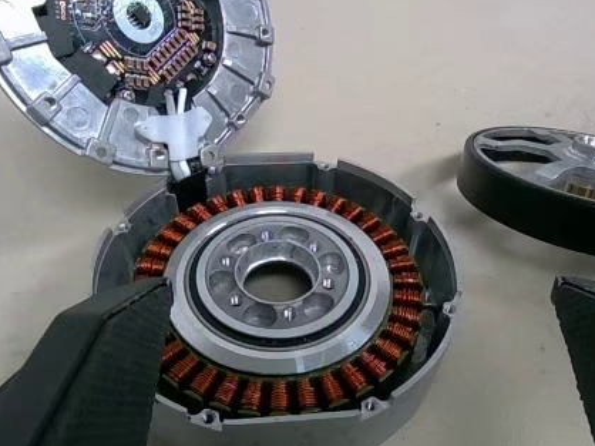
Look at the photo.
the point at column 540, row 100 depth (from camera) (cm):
26.1
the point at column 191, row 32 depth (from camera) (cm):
18.0
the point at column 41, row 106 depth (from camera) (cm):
14.4
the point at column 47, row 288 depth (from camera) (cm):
17.2
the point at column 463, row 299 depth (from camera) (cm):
17.5
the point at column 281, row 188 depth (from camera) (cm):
17.7
